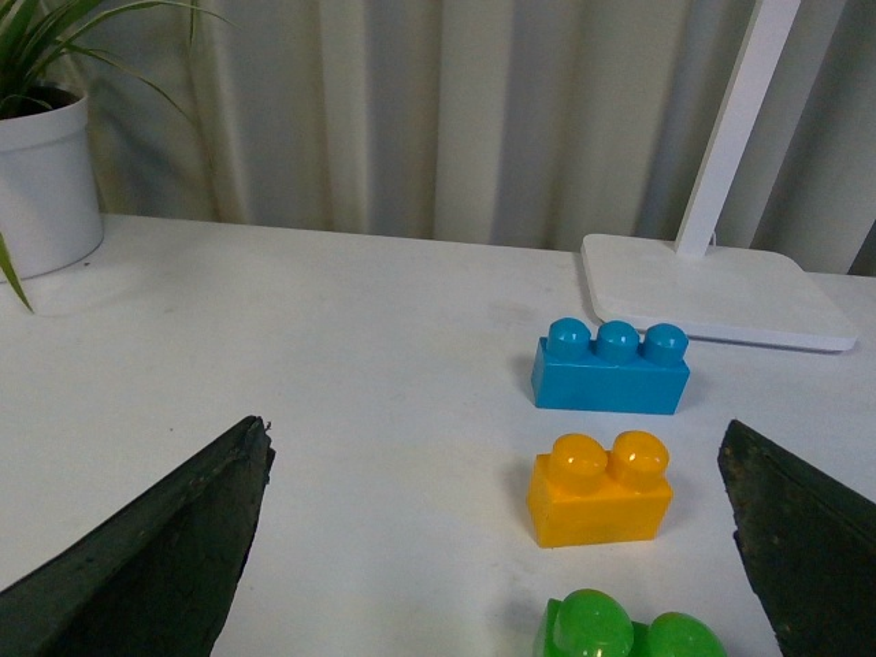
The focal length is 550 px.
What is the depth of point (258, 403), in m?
0.37
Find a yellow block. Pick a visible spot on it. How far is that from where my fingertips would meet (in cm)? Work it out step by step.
Where the fingertips would meet: pixel (492, 435), depth ≈ 10.2 cm
Yellow block: pixel (600, 487), depth ≈ 26.7 cm
Forward = object depth - fingertip depth = 26.7 - 10.2 = 16.5 cm
Right of the fingertips ≈ 7.0 cm
Down from the fingertips ≈ 5.6 cm
Distance = √(forward² + right² + down²) = √(16.5² + 7.0² + 5.6²) = 18.8 cm
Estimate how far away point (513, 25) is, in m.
0.52
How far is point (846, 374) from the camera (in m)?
0.43
